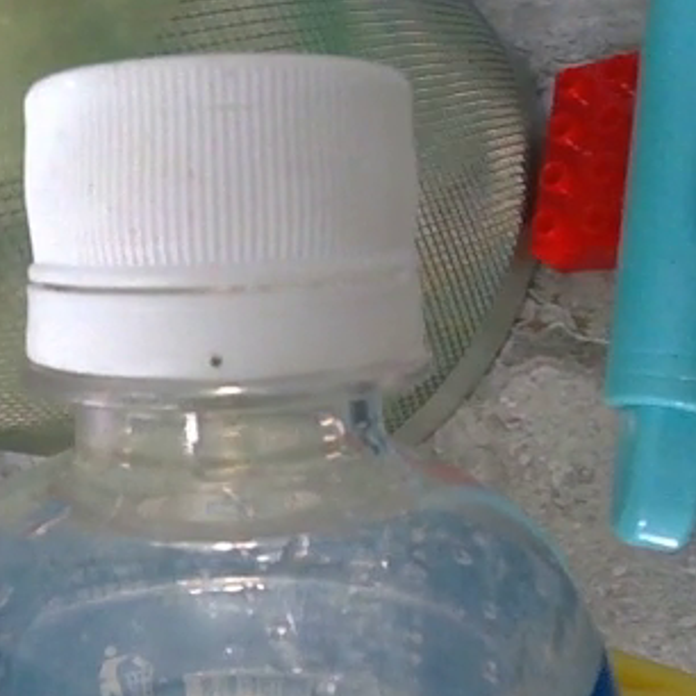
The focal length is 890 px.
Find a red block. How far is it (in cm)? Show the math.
Location: (590, 128)
Endpoints: (570, 272), (596, 62)
Size in the image = sqrt((596 - 570)^2 + (272 - 62)^2) = 212 px
Physical size ≈ 6.5 cm
Depth = focal length * physical size / size in the image = 890 * 6.5 / 212 = 27.3 cm
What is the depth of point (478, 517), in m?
0.077
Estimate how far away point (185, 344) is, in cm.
7.0
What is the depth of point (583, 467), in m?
0.267
